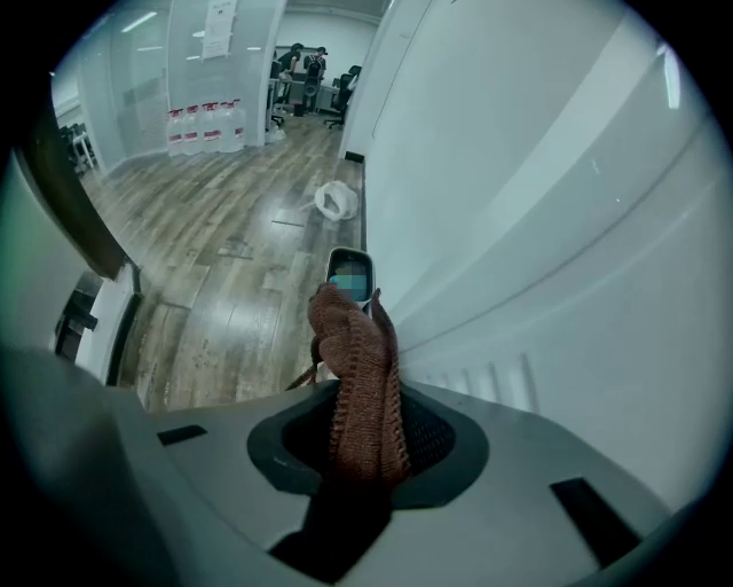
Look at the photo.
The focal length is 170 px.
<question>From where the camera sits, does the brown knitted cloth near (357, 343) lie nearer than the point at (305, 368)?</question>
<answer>Yes</answer>
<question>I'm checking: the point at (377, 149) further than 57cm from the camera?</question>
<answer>Yes</answer>
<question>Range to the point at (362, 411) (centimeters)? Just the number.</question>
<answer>7.6</answer>
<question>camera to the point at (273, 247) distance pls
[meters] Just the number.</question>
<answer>0.818</answer>
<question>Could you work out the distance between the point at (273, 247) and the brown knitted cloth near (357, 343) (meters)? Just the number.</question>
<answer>0.922</answer>
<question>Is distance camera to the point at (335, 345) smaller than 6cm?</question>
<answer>No</answer>
